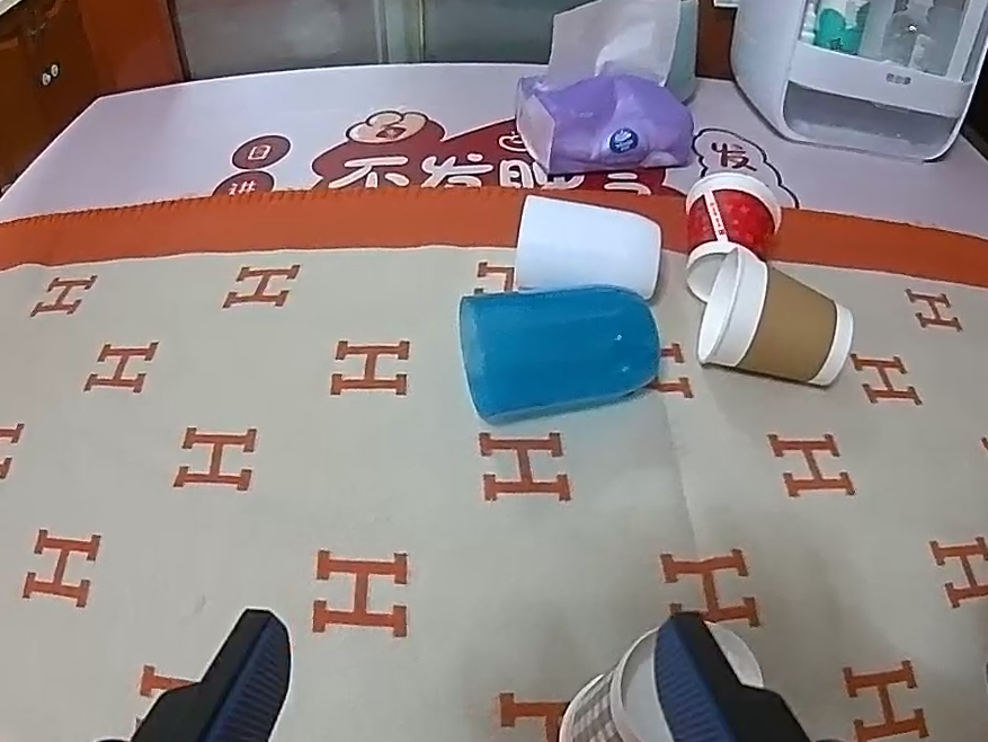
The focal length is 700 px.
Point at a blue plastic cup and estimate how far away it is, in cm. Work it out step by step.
Position in the image: (571, 349)
Edge pixels: (463, 360), (659, 346)
Size in the image = sqrt((659 - 463)^2 + (360 - 346)^2) = 196 px
Physical size: about 11.2 cm
Distance from the camera = focal length * physical size / size in the image = 700 * 11.2 / 196 = 40.0 cm
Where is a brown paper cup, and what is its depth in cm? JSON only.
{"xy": [765, 324], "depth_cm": 38.7}
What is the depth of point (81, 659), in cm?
31.0
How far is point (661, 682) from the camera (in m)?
0.12
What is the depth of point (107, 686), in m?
0.30
